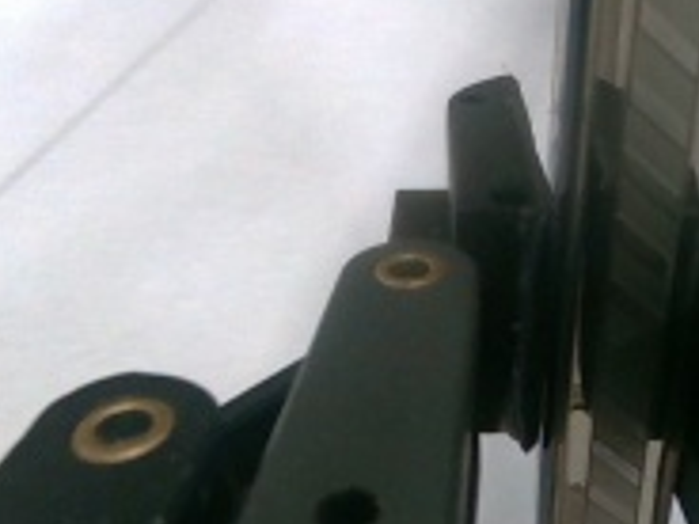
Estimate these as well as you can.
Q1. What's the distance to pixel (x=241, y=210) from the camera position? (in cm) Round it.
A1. Estimated at 20 centimeters.

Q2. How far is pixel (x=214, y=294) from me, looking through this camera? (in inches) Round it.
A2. Somewhere near 8 inches.

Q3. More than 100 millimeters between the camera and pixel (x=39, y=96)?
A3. yes

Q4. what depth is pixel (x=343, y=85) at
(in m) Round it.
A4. 0.23 meters, roughly.

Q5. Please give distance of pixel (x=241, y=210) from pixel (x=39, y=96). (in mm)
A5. It's about 56 millimeters.

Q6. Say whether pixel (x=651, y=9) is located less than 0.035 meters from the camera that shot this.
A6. no

